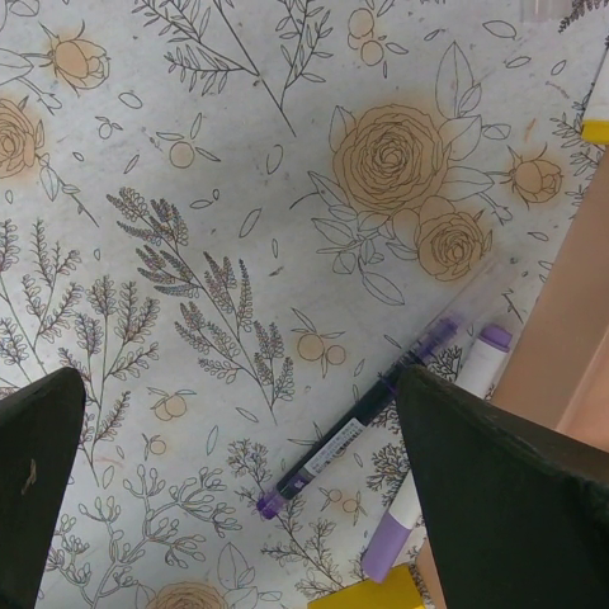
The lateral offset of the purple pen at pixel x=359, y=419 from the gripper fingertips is 48 millimetres right.
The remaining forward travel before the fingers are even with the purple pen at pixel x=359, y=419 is 27 millimetres.
